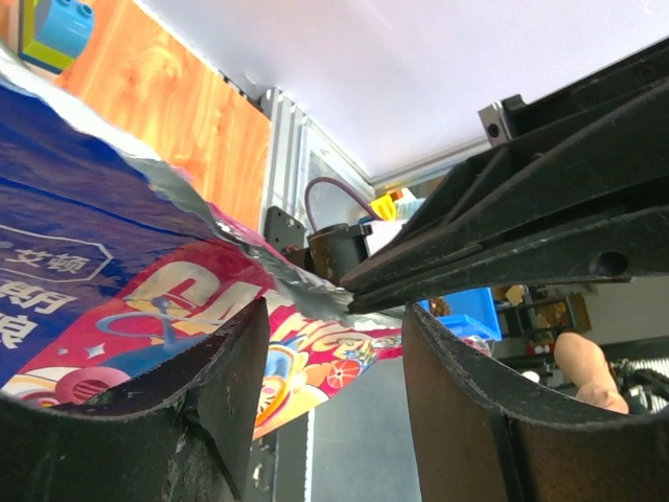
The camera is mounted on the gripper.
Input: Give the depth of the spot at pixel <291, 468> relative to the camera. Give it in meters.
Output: Looks like 0.514 m.
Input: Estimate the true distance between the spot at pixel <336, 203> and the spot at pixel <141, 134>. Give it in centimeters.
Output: I'd say 36.1 cm.
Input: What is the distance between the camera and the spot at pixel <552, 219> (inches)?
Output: Somewhere near 5.4 in.
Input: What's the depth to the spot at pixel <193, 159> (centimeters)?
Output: It's 51.9 cm away.
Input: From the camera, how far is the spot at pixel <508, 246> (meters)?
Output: The camera is 0.137 m from the spot at pixel <508, 246>.
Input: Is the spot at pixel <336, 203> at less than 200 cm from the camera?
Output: yes
